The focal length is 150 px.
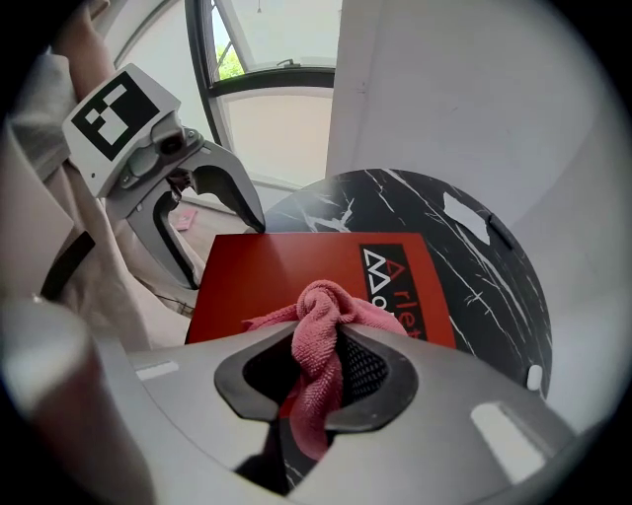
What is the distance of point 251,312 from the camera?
0.12 meters

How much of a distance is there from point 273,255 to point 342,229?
0.11 meters

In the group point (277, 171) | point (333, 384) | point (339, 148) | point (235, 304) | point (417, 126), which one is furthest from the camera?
point (277, 171)

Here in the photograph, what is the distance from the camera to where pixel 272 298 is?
0.12 meters

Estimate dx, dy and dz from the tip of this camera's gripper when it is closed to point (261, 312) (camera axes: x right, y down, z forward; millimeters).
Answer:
(-41, 0, 12)

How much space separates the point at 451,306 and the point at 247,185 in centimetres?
28.7

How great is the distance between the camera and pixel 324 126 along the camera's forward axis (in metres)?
0.71

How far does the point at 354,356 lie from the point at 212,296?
131 mm

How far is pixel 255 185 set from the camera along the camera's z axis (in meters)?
1.21

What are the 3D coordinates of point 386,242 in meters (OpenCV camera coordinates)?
(0.078, -0.009, 0.158)

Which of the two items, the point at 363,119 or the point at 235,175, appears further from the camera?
the point at 363,119

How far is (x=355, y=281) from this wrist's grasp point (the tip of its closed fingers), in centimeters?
5.6

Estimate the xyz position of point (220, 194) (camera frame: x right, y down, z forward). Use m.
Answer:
(-0.113, -0.066, 0.153)

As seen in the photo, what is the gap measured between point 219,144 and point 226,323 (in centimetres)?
132.3

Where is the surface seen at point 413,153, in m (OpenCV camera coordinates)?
(0.356, -0.359, 0.438)

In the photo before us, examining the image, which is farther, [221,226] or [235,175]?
[221,226]

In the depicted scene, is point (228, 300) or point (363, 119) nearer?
point (228, 300)

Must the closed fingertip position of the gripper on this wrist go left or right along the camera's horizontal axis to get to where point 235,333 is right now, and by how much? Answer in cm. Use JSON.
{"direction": "left", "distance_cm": 6.1}

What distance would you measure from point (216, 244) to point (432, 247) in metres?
0.30

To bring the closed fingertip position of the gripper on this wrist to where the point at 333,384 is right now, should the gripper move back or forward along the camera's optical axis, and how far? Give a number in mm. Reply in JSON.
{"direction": "back", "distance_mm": 42}

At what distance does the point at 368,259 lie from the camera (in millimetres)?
146

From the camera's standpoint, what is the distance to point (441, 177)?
0.46 metres

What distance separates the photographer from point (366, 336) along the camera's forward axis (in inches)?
2.87

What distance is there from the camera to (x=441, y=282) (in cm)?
17.0

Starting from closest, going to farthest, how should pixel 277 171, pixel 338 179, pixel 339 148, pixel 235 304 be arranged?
pixel 235 304, pixel 338 179, pixel 339 148, pixel 277 171

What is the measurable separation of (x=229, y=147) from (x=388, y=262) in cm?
136.5

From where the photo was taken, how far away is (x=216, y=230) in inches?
42.62
